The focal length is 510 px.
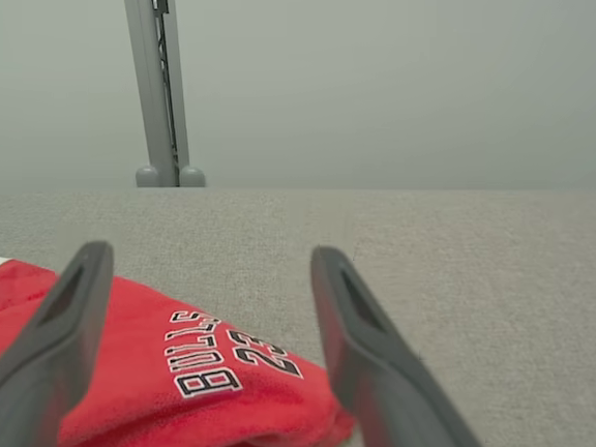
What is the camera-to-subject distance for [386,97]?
70.4 cm

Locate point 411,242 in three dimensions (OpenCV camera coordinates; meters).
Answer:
(0.083, 0.014, 0.395)

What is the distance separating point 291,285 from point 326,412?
0.430ft

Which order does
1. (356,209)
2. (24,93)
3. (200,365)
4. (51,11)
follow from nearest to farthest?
(200,365) < (356,209) < (51,11) < (24,93)

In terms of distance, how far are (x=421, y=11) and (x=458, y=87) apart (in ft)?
0.36

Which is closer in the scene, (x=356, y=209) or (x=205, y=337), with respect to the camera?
(x=205, y=337)

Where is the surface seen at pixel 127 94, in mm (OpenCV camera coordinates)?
(-244, -186, 701)

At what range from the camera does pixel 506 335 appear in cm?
31.2

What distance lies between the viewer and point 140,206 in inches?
17.09

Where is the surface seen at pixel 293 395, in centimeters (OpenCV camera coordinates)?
(-0.2, 7.3, 21.4)

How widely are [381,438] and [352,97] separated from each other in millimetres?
663

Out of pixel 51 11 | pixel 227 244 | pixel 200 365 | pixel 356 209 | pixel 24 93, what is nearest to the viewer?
pixel 200 365

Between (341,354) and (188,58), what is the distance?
660mm

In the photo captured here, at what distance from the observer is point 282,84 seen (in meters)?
0.70

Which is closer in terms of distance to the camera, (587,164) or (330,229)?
(330,229)

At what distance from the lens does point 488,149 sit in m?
0.74

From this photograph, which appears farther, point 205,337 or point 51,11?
point 51,11

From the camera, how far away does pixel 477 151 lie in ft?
2.44

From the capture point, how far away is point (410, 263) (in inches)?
14.50

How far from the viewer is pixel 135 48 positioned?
66.9cm

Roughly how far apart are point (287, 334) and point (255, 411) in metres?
0.09

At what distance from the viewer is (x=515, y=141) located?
733 mm

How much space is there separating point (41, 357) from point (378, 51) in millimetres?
660
